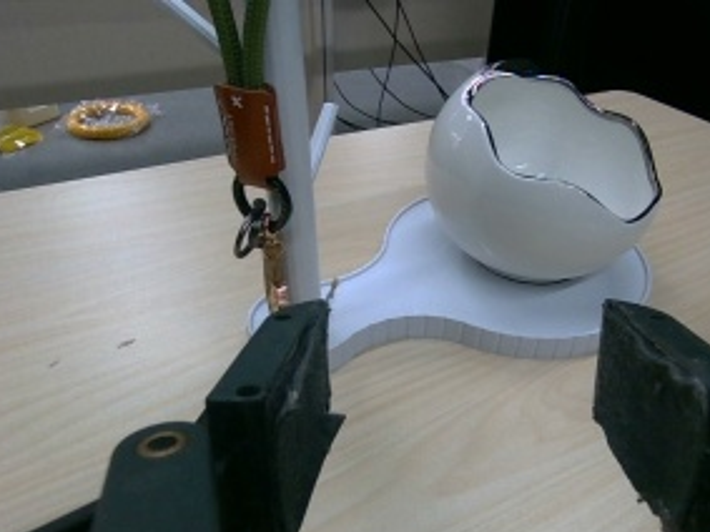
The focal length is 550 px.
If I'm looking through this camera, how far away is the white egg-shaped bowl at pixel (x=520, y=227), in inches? 10.6 in
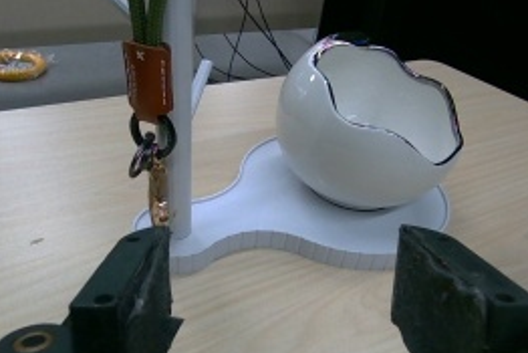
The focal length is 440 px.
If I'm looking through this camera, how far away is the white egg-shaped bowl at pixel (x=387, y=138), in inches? 10.2 in
